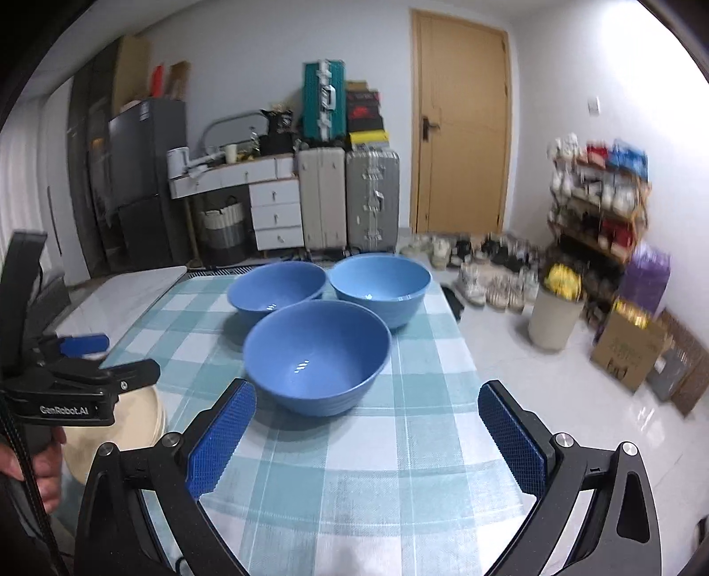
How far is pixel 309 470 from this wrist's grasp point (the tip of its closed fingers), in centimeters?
19.1

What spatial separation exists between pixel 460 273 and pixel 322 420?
4.378ft

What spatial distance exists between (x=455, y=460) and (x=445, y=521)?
75mm

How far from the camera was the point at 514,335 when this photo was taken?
3.731 feet

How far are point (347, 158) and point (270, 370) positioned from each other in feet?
5.27

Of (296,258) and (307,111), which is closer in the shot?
(307,111)

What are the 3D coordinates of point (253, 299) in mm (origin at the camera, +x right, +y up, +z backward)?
(-204, 15, -461)

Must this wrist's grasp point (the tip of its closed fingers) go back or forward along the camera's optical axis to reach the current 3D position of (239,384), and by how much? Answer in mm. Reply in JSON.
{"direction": "back", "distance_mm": 29}

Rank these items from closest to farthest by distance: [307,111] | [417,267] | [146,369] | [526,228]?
[146,369] → [417,267] → [307,111] → [526,228]

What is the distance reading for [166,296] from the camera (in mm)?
569

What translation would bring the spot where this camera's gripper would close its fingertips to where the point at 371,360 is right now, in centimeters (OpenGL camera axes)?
(0.4, -2.8, -20.3)

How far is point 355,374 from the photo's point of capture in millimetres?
351

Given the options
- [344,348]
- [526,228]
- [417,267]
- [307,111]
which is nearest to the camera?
[344,348]

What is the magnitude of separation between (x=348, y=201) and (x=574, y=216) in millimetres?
1458

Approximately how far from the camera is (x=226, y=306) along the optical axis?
1.728 ft

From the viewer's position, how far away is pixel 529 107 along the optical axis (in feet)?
5.08

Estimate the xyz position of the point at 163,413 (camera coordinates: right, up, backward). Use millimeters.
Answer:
(-256, -133, -252)

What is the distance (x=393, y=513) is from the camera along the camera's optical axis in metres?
0.21

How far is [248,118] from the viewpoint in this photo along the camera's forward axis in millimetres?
1625

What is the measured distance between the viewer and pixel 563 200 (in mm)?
1343

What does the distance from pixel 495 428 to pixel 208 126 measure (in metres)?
2.55

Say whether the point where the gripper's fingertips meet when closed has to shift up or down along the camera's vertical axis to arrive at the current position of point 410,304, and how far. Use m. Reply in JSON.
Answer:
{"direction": "up", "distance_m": 0.041}

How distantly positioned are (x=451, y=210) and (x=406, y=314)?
2157 millimetres

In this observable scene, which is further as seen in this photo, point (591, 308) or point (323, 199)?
point (323, 199)

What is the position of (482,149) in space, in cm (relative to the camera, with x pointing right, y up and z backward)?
(102.2, 138.8, -194.9)

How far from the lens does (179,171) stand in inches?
56.66
